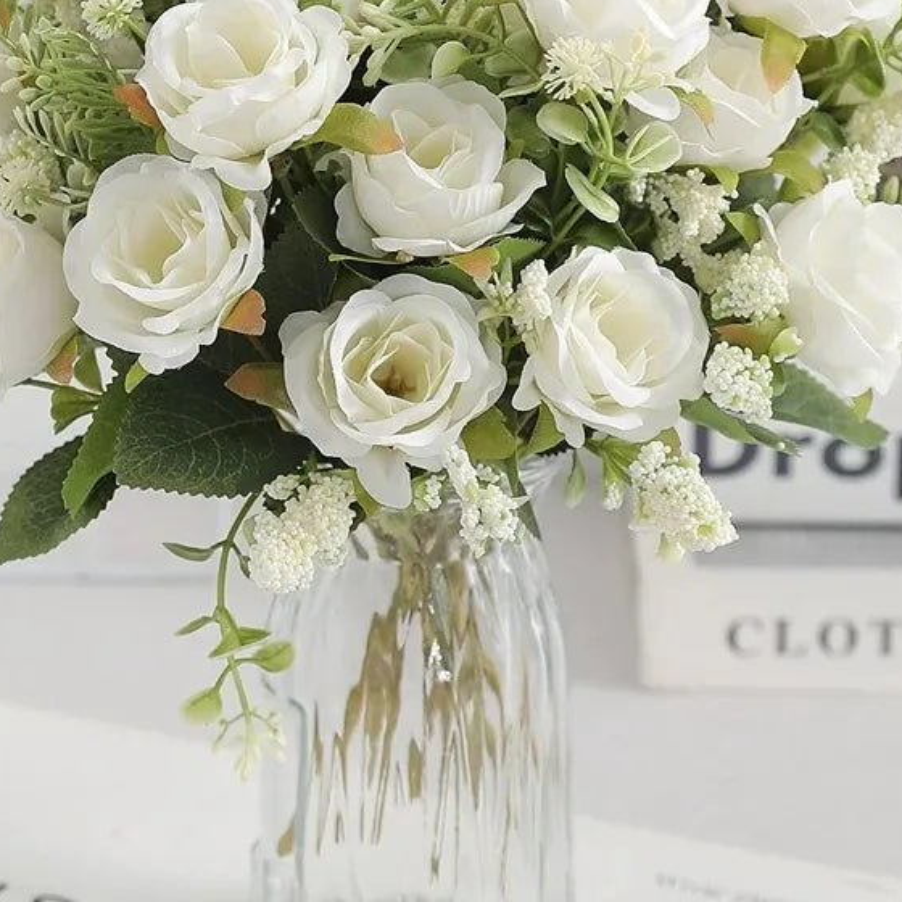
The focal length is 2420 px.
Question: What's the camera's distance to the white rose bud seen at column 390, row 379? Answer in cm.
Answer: Approx. 68.9 cm

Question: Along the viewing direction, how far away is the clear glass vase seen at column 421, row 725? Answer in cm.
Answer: Approx. 80.7 cm

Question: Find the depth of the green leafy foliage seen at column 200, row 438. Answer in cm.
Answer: Approx. 71.1 cm

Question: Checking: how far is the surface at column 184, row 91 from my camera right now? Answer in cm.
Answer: Approx. 64.8 cm

